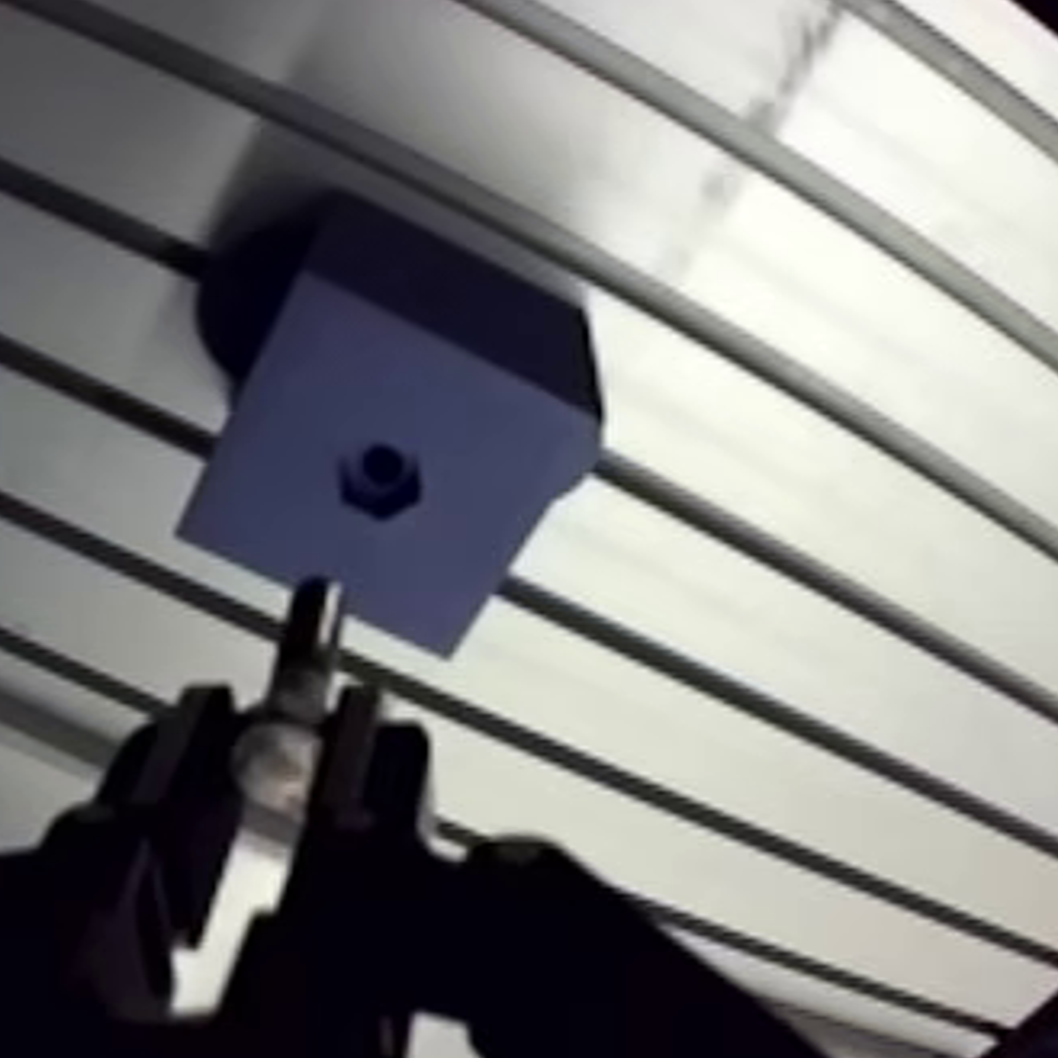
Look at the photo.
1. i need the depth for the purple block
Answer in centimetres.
26.7 centimetres
